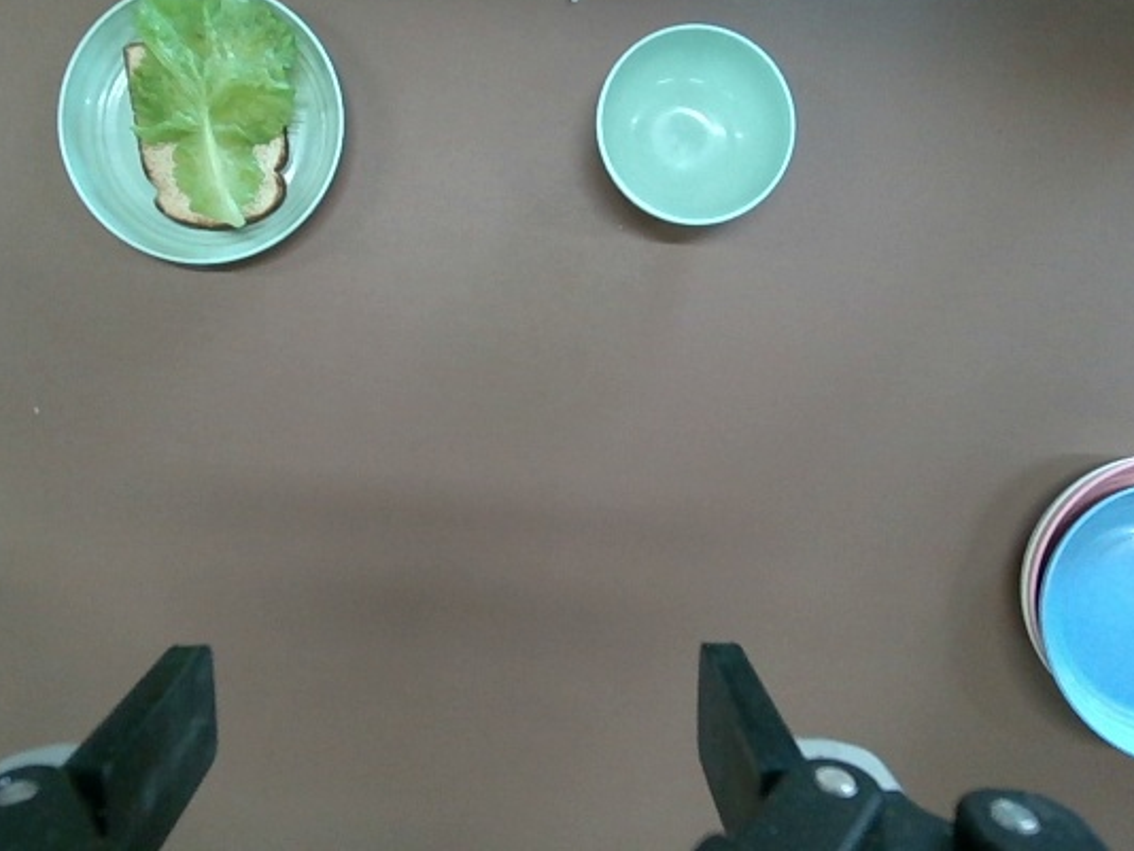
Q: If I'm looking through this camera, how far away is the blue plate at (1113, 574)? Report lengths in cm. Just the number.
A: 59.7
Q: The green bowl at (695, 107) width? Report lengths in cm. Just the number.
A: 13.4
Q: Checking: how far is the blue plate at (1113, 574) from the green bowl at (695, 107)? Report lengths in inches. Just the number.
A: 18.0
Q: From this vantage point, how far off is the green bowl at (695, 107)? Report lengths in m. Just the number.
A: 0.581
